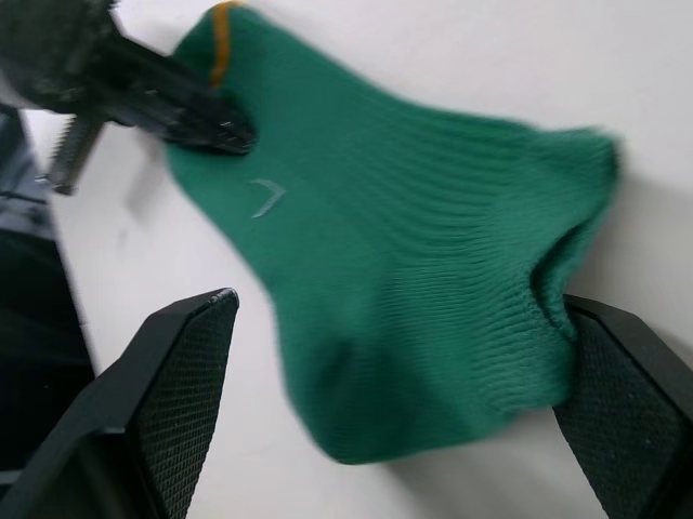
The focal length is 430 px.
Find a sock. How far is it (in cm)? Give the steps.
Location: (401, 271)
Edge pixels: (308, 433), (425, 107)
Size in the image = sqrt((425 - 308)**2 + (433 - 107)**2) = 346 px
Physical size ~ 9.8 cm
Distance from the camera = focal length * physical size / size in the image = 430 * 9.8 / 346 = 12.2 cm
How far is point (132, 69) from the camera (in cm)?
17.4
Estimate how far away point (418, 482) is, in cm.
11.6
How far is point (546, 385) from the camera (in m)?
0.080
